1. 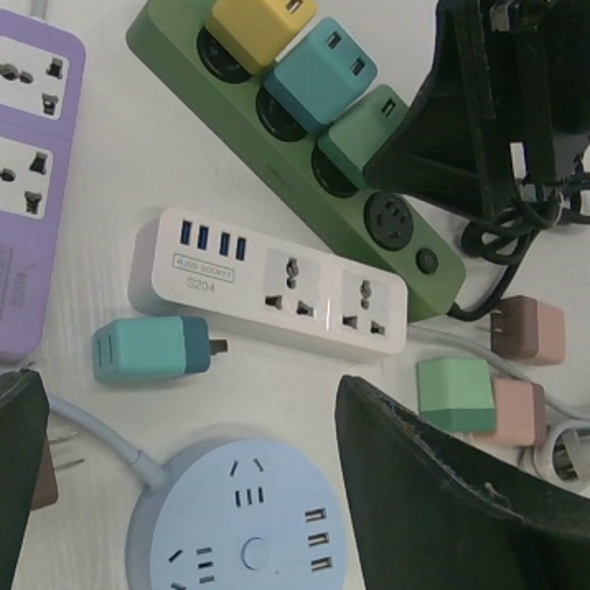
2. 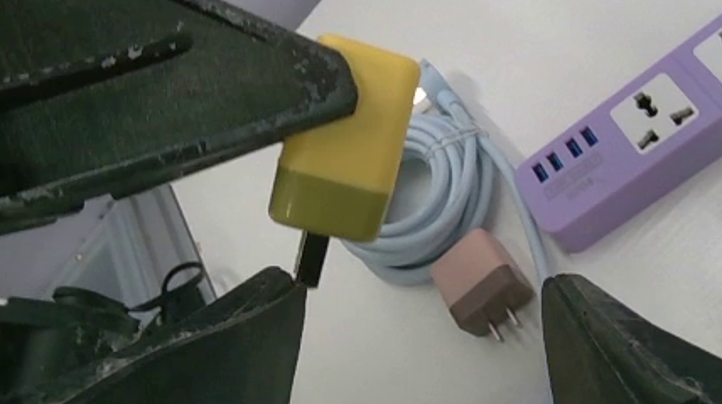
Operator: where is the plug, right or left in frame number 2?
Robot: Right.
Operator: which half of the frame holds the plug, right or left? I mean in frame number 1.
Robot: Left.
